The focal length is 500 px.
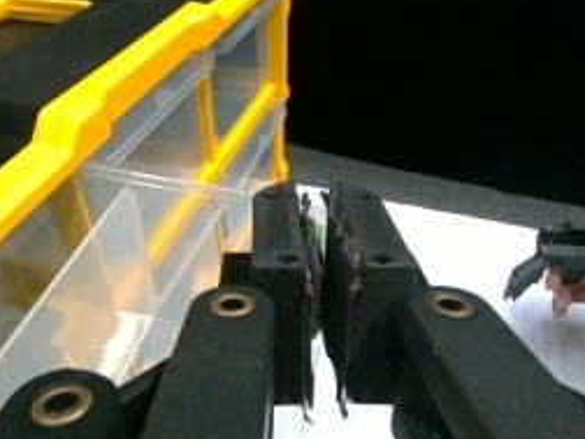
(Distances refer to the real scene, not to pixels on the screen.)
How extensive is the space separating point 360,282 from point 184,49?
0.652ft

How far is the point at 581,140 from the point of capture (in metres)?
1.362

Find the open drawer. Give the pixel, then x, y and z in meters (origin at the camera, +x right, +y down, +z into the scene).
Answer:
[119,279], at (-0.066, 0.023, 0.189)

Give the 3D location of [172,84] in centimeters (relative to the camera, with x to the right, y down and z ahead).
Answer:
(-5.8, -6.6, 24.0)

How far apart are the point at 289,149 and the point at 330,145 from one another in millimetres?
148

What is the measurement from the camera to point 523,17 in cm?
121.0

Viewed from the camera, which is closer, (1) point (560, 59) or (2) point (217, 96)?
(2) point (217, 96)

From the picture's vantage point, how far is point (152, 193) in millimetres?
185

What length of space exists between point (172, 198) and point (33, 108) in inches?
2.35

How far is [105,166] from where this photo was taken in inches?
7.61

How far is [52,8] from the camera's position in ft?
0.896

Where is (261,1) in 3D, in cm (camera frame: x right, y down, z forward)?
(-2.1, -14.5, 32.8)

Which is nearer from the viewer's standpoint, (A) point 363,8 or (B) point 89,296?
(B) point 89,296

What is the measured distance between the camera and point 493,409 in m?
0.054

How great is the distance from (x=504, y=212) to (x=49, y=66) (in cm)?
144.4

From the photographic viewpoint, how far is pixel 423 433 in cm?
7.2

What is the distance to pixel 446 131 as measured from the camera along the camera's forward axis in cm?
145.2

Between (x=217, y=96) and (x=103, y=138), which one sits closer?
(x=103, y=138)
